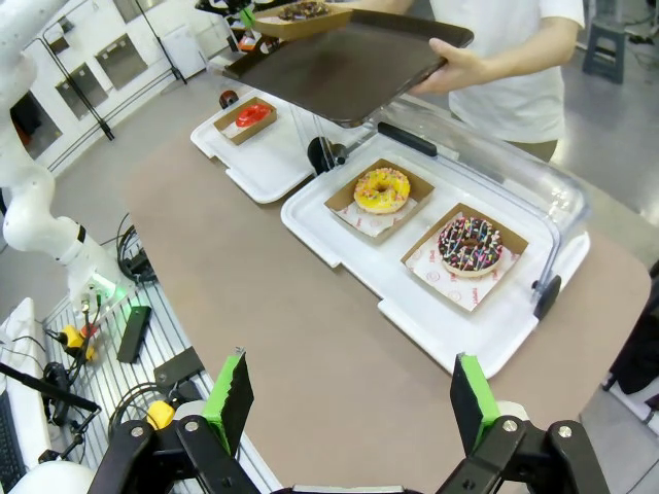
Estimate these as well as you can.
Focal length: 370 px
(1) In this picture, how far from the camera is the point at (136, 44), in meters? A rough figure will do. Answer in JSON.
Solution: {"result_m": 3.20}
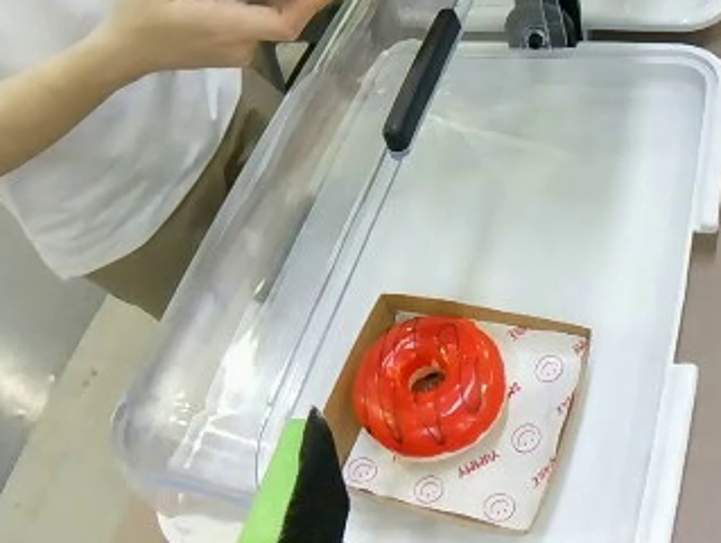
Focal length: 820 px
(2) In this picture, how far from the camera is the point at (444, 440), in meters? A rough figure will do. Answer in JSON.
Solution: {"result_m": 0.46}
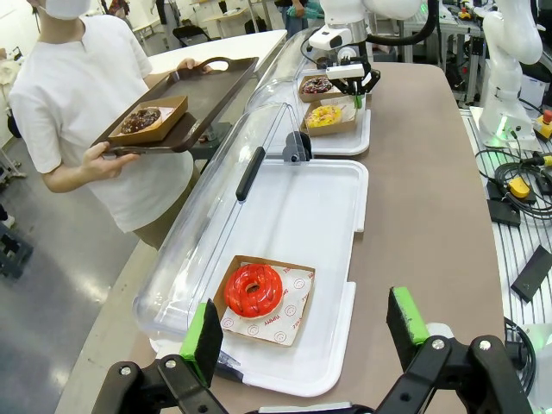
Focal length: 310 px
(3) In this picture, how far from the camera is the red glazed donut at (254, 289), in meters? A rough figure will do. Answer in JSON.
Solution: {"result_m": 0.48}
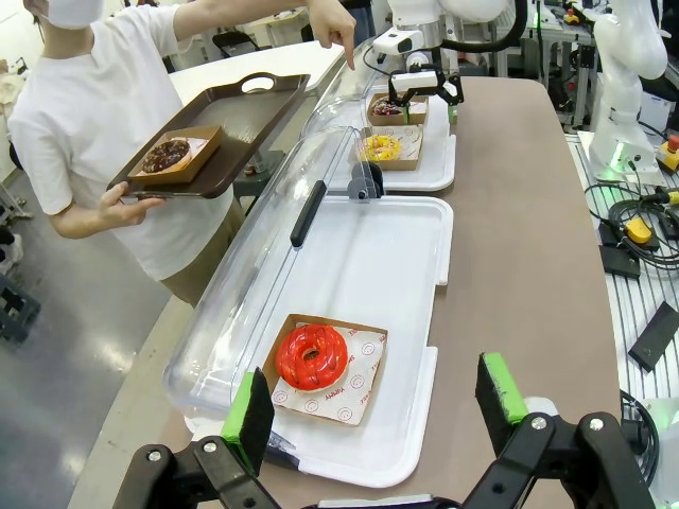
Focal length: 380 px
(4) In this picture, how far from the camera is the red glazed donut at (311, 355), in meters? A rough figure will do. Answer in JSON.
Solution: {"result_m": 0.48}
